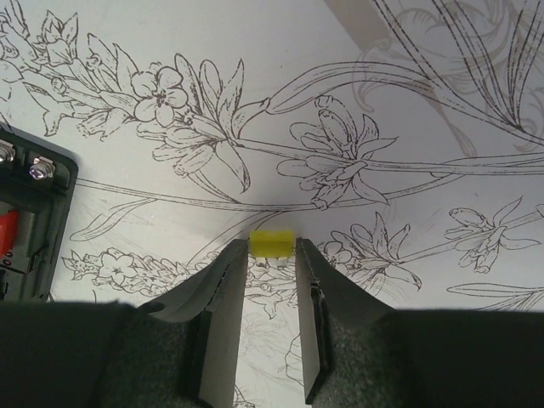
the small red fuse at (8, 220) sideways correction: Left: 9 cm.
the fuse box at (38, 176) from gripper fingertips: 9 cm.
